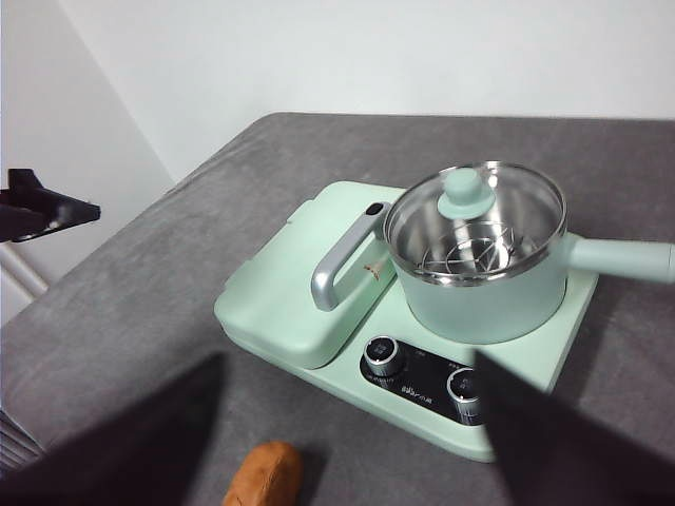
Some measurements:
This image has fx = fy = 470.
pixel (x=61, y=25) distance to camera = 129 cm
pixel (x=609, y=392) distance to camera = 42 cm
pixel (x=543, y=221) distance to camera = 41 cm
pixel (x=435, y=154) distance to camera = 79 cm
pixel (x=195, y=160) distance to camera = 151 cm
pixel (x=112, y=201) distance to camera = 155 cm
